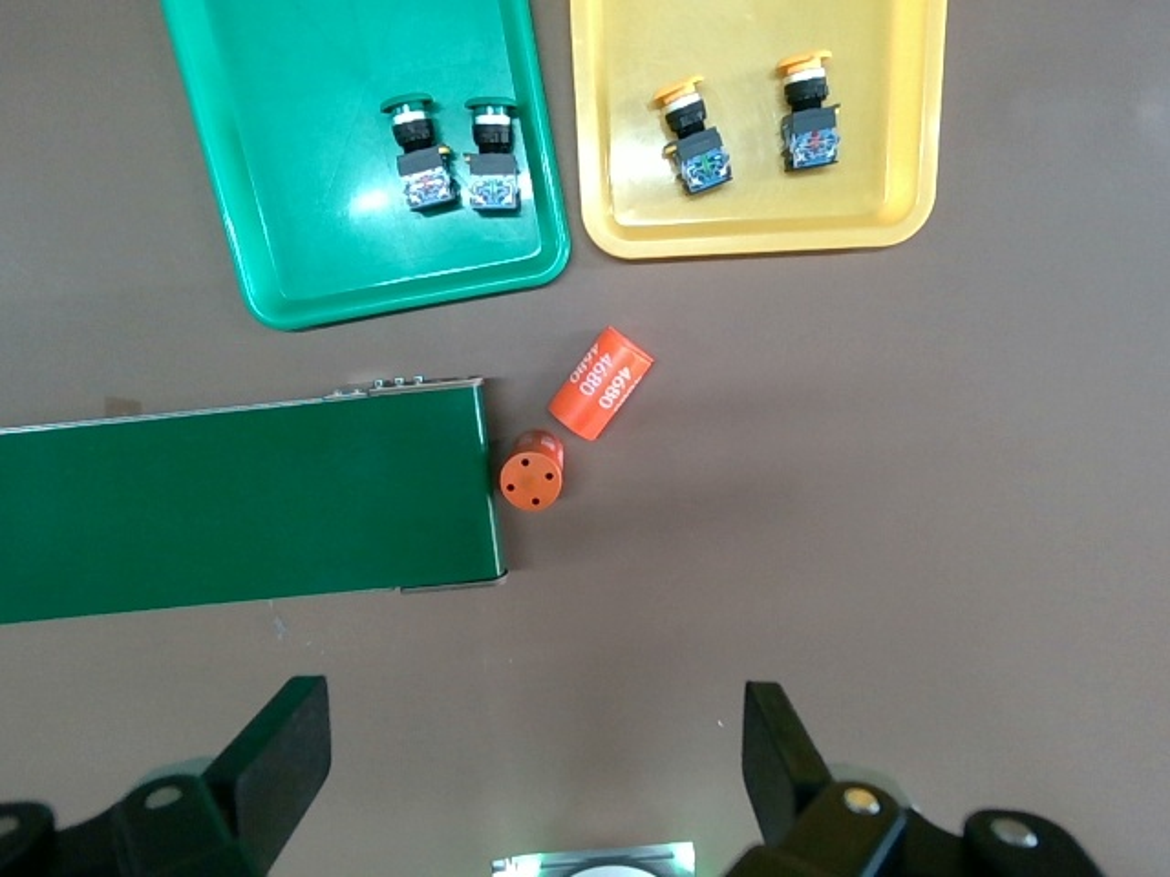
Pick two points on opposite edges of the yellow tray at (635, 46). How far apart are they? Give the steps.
Physical size ≈ 26.3 cm
Opposite edges: (578, 129), (936, 129)
Size in the image = 936 − 578 = 358 px
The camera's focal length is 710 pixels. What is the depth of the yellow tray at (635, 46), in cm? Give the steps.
Distance from the camera = focal length × physical size ÷ size in the image = 710 × 26.3 ÷ 358 = 52.2 cm
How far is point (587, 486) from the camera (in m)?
0.60
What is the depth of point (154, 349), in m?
0.57
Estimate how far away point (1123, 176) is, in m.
0.55
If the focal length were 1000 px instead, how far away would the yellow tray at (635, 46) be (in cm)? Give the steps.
Distance from the camera = focal length × physical size ÷ size in the image = 1000 × 26.3 ÷ 358 = 73.5 cm
